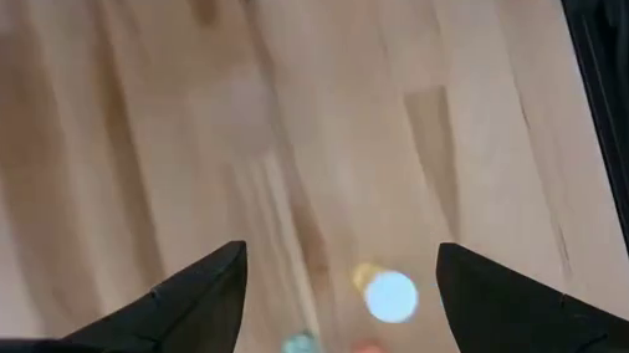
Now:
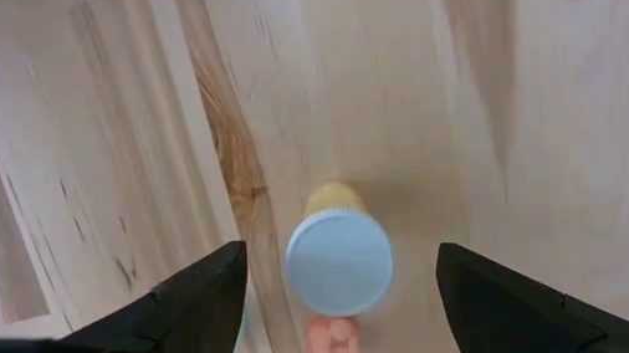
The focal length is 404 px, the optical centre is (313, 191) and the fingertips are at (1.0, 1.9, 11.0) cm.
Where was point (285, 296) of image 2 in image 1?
[339, 336]
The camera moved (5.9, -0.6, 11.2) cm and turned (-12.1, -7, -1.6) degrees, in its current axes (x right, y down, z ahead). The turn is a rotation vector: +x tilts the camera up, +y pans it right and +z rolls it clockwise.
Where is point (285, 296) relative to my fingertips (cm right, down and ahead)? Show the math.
Same point in image 1: (339, 336)
Lens distortion: small
Without the rotation = (339, 336) rotated by (12.1, 7, 1.6) degrees = (384, 248)
Disparity in x = 384 − 285 = 99 px
Pixels from centre = 384 − 313 = 71 px
Depth = (focal length × move right − pixels from centre × move ahead) / disparity = (404 × 5.9 − 71 × 11.2) / 99 = (2383.6 − 795.2) / 99 = 1588.4 / 99 = 16.0 cm
Right of the camera = (x − centre x) × depth / focal length = (285 − 313) × 16.0 / 404 = -1.1 cm
Down from the camera = (y − centre y) × depth / focal length = (296 − 191) × 16.0 / 404 = 4.2 cm
From the fingertips = (right, down, depth) − fingertips = (-1.1, 4.2, 16.0) − (1.0, 1.9, 11.0) = (-2.1, 2.3, 5.0) cm
Would the fingertips close on that exact spot? no
